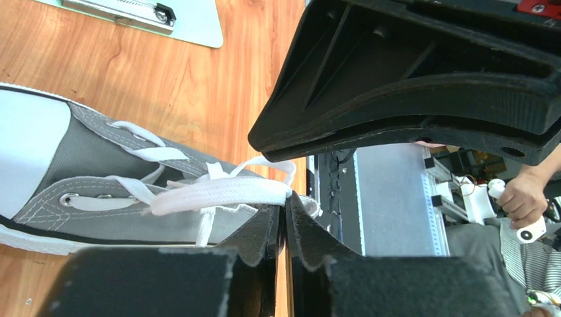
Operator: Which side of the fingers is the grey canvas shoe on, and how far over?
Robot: left by 10.1 centimeters
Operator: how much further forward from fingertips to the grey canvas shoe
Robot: 1.0 centimeters
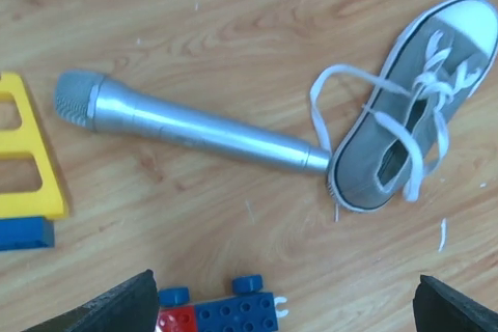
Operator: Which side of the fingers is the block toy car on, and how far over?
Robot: left by 4.0 centimeters
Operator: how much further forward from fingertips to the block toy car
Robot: 8.9 centimeters
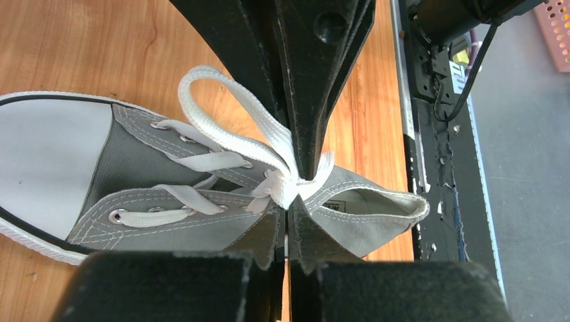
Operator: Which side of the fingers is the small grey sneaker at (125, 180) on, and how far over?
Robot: left by 7.9 centimeters
